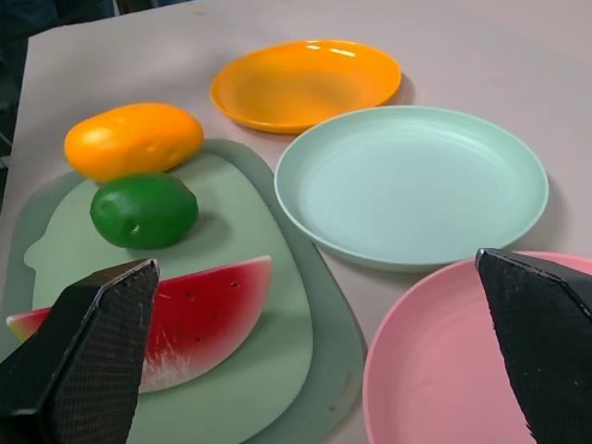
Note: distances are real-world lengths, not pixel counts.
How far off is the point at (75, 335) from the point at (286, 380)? 0.188 metres
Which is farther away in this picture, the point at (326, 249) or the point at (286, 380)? the point at (326, 249)
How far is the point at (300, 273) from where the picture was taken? 0.294 metres
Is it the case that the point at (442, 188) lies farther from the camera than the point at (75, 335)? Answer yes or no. yes
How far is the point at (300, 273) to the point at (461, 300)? 0.095 metres
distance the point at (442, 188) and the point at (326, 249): 0.109 metres
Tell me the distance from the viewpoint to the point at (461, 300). 0.251 metres
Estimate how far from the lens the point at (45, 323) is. 0.067 metres
